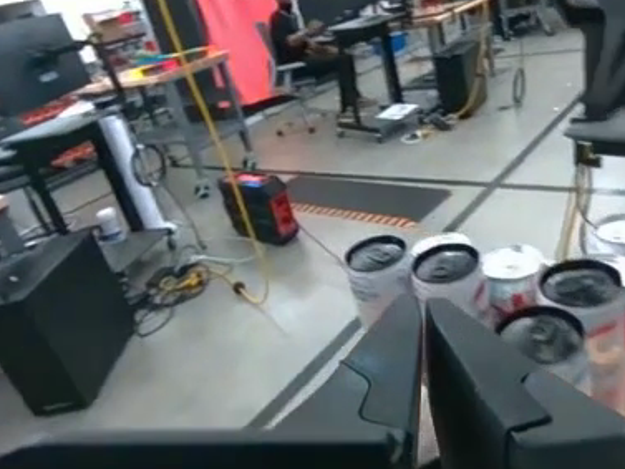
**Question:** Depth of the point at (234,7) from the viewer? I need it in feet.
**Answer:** 17.5

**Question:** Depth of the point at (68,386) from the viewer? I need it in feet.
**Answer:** 7.4

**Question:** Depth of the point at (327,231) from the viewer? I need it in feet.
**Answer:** 10.5

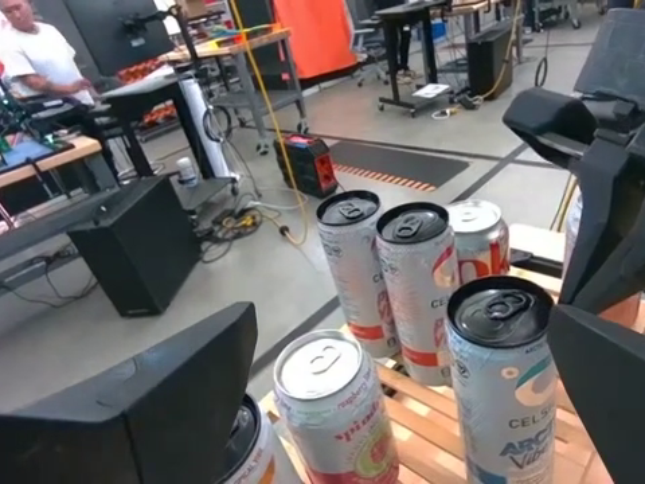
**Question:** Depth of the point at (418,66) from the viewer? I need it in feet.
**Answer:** 16.3

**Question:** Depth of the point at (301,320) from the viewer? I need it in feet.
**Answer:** 6.9

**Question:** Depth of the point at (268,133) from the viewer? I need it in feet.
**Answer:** 14.7

